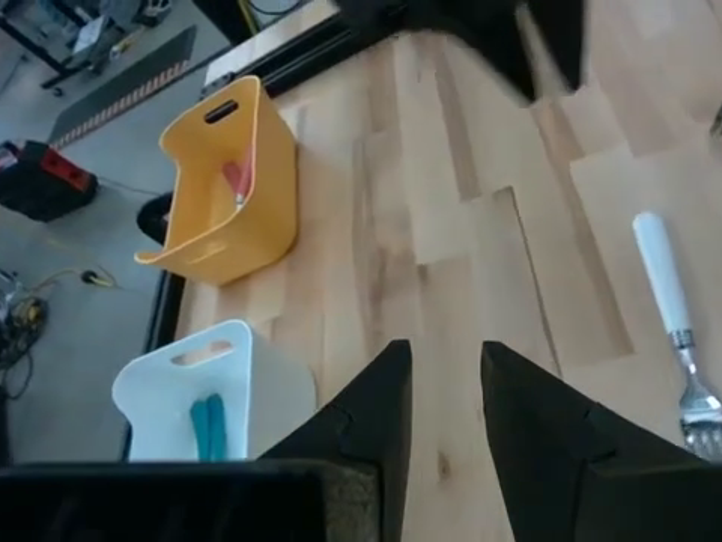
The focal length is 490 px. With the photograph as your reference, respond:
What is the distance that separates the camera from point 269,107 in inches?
20.01

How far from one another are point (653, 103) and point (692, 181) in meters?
0.078

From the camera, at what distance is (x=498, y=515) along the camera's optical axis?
0.887ft

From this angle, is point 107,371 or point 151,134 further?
point 151,134

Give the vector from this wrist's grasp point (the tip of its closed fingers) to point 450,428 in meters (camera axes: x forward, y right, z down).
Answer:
(0.202, 0.039, 0.082)

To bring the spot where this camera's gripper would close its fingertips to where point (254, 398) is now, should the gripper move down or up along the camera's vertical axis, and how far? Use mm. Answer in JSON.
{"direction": "down", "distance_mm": 60}

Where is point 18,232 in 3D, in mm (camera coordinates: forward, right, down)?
(3195, -2115, -237)

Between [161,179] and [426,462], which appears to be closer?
[426,462]

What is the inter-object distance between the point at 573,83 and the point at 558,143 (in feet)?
0.467

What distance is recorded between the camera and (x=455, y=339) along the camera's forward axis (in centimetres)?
33.9

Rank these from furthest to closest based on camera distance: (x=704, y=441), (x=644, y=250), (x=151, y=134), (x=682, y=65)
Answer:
(x=151, y=134) > (x=682, y=65) > (x=644, y=250) > (x=704, y=441)

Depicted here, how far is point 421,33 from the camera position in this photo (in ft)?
1.751

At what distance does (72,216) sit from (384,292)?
3.059 metres

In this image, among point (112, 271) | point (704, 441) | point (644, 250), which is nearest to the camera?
point (704, 441)

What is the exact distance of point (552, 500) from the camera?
2.50 inches

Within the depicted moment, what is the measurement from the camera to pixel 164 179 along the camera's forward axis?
2577 mm

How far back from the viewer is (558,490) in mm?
62

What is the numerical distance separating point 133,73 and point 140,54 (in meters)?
0.210

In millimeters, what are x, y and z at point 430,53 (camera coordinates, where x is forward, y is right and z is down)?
(508, 74, -228)

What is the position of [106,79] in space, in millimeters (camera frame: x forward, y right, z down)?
(3766, -1876, -1419)

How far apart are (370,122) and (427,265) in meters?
0.199

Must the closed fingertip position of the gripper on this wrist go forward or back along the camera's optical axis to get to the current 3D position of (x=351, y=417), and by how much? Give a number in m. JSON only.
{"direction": "back", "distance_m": 0.040}

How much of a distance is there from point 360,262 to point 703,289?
0.832 feet

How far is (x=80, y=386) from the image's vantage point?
6.941 ft

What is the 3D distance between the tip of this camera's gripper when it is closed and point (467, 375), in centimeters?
22.5

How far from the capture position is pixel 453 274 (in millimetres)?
365

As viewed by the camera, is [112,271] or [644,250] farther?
[112,271]
